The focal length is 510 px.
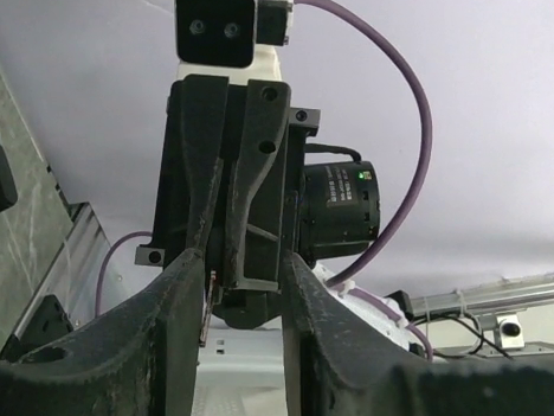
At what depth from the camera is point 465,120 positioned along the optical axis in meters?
0.712

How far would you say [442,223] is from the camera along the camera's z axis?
0.802m

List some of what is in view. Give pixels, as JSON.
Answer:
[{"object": "thin key", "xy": [211, 288]}]

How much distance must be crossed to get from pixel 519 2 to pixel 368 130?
241 mm

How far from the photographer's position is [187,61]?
272 mm

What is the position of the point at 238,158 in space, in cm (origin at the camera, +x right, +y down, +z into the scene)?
(-1.7, -2.1, 22.0)

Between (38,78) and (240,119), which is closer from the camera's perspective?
(240,119)

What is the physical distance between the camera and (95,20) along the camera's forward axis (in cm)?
62.6

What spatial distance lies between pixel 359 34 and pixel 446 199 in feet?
0.951

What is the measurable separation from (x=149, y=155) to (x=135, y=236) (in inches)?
5.73

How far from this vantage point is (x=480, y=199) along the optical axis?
781mm

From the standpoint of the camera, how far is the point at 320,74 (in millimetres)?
670

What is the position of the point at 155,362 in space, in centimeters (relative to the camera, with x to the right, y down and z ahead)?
(-1.9, 2.4, 8.1)

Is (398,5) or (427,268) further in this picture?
(427,268)

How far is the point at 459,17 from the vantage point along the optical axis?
63.9 centimetres

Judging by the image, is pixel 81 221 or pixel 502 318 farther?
pixel 502 318

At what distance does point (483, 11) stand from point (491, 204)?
0.291 meters

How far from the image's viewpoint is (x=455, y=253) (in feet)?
2.731
